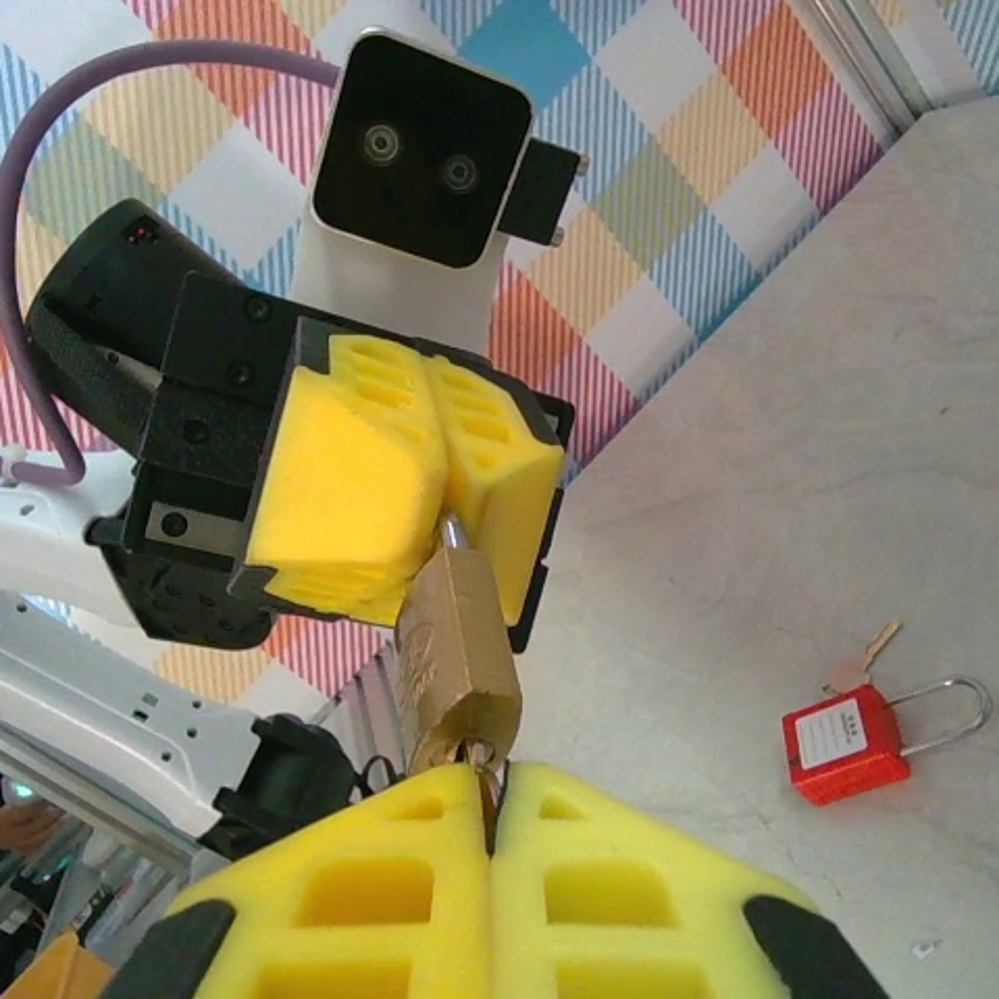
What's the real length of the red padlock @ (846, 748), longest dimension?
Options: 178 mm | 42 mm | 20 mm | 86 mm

86 mm

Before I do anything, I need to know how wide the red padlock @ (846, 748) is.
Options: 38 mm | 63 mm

38 mm

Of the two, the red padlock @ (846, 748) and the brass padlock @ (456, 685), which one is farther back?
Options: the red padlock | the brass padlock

the red padlock

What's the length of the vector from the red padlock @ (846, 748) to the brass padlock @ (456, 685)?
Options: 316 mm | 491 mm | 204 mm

316 mm

